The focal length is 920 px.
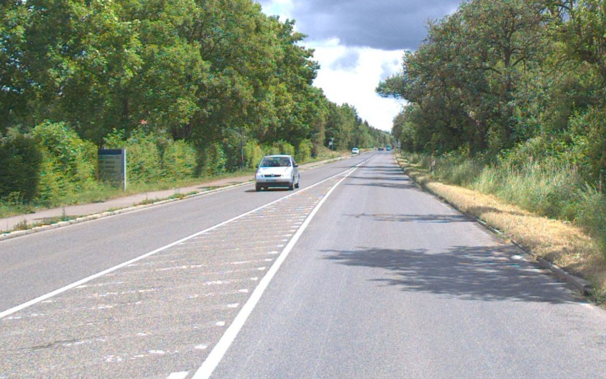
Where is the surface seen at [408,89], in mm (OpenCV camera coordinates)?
(8677, -7904, 75801)

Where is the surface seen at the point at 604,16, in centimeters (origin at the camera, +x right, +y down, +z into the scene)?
(718, -393, 2134)

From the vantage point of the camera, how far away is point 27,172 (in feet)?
96.7

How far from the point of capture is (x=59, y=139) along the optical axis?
3285cm

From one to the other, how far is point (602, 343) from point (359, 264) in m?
5.79

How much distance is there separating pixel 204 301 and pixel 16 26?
17257mm

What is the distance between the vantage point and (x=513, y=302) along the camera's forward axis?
9.74 meters

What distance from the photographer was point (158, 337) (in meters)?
7.96

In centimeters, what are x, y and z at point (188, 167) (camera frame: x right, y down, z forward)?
(-629, -116, 5188)

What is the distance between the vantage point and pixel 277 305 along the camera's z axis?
9505mm

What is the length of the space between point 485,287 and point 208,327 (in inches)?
153

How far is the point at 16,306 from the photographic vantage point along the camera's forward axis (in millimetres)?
9971

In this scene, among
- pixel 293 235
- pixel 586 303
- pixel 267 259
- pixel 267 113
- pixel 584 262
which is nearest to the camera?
pixel 586 303

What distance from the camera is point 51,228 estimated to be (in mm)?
21369

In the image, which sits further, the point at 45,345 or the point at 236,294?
the point at 236,294

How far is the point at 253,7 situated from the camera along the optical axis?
6255 centimetres

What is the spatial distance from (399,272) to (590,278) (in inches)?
97.7

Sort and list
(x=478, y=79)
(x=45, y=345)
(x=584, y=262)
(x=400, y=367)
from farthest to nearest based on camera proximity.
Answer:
1. (x=478, y=79)
2. (x=584, y=262)
3. (x=45, y=345)
4. (x=400, y=367)

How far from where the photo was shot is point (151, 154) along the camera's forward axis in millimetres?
43922

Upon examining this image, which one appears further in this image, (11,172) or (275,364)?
(11,172)

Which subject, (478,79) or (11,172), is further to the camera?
(478,79)

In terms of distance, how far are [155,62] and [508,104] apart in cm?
1691

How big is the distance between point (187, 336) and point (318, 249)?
7302mm
